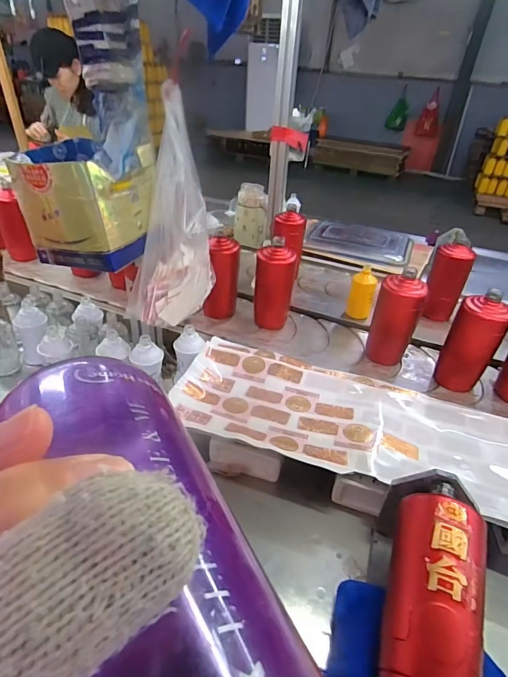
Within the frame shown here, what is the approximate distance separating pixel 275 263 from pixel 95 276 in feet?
1.640

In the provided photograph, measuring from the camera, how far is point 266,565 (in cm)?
48.6

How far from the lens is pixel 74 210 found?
48.5 centimetres

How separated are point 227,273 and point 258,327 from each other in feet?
0.450

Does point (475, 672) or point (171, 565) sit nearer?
point (171, 565)

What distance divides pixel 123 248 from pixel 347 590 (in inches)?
19.35

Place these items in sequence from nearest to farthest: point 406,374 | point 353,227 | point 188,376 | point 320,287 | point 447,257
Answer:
1. point 188,376
2. point 406,374
3. point 447,257
4. point 320,287
5. point 353,227

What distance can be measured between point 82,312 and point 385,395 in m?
0.569

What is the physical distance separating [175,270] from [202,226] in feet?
0.264

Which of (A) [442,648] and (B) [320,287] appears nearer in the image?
(A) [442,648]

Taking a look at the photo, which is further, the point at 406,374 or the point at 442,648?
the point at 406,374

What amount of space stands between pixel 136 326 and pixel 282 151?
0.704 meters

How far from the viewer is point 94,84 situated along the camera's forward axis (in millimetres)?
481

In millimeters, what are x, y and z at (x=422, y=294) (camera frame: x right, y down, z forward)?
(298, -77, 709)

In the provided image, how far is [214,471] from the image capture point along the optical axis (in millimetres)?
594

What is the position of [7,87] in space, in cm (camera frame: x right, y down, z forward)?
(-97.4, -99.0, 157.8)

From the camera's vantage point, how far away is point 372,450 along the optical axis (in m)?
0.583

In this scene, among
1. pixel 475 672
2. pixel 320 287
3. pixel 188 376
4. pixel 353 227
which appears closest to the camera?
pixel 475 672

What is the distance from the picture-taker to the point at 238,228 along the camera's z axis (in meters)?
1.312

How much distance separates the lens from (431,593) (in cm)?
34.6

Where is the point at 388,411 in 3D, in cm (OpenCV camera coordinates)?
(21.3, 11.6, 63.6)

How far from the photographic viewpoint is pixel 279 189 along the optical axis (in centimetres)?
118.6

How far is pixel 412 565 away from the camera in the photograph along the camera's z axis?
1.228 ft
